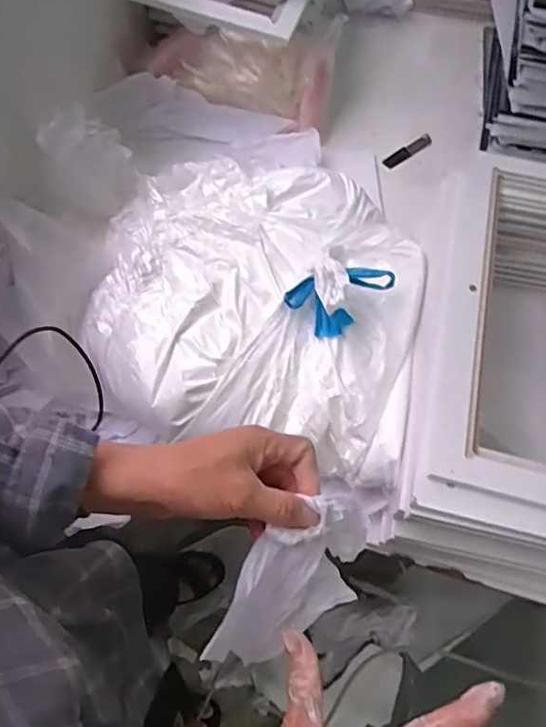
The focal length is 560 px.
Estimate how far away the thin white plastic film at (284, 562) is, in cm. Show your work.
Edges: (199, 658), (366, 519)
True span across the line of sight ≈ 16.3 cm
Span in the image = √((366 - 199)² + (658 - 519)²) = 217 px
Distance = focal length · true span / span in the image = 560 · 16.3 / 217 = 42.1 cm
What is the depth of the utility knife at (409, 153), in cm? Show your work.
Edges: (384, 166), (430, 136)
True span across the line of sight ≈ 8.8 cm
Span in the image = √((430 - 384)² + (166 - 136)²) = 55 px
Distance = focal length · true span / span in the image = 560 · 8.8 / 55 = 89.6 cm
